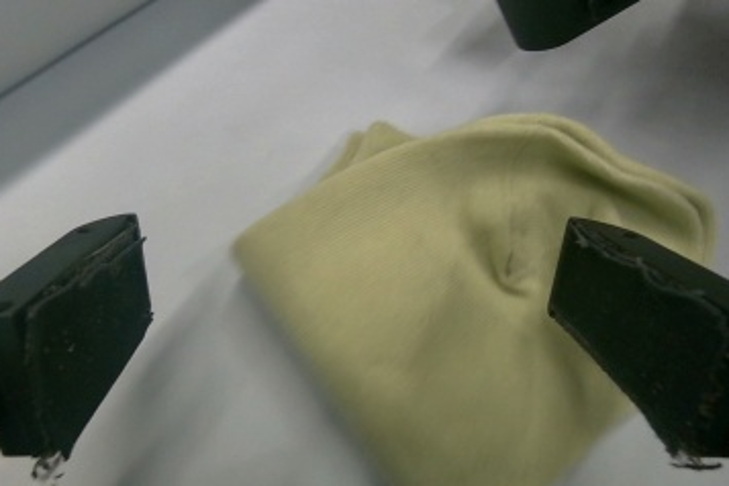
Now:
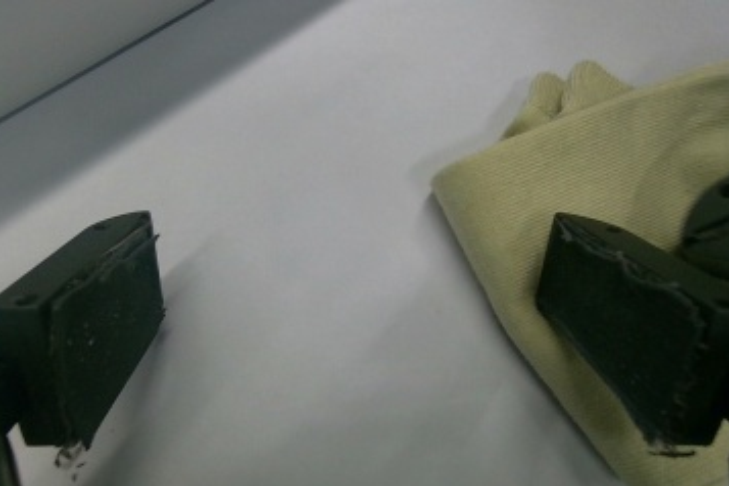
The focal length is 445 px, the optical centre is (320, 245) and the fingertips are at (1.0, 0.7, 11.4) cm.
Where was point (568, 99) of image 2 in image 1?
[362, 150]
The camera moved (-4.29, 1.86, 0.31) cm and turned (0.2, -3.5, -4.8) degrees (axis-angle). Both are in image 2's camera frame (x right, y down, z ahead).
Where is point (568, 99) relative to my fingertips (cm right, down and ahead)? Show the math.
In image 1: (362, 150)
Lens distortion: small
Without the rotation = (362, 150) rotated by (-0.2, 3.5, 4.8) degrees = (397, 156)
Parallax in x = 397 - 568 = -171 px
Pixels from centre = 397 - 320 = 77 px
Depth = (focal length * move right - pixels from centre * move ahead) / parallax = (445 * (-4.29) - 77 * 0.31) / (-171) = (-1909.05 - 23.87) / (-171) = -1932.92 / (-171) = 11.3 cm
Right of the camera = (x - centre x) * depth / focal length = (568 - 320) * 11.3 / 445 = 6.3 cm
Down from the camera = (y - centre y) * depth / focal length = (99 - 245) * 11.3 / 445 = -3.7 cm
From the fingertips = (right, down, depth) - fingertips = (6.3, -3.7, 11.3) - (1.0, 0.7, 11.4) = (5.3, -4.4, -0.1) cm
Between the fingers? no
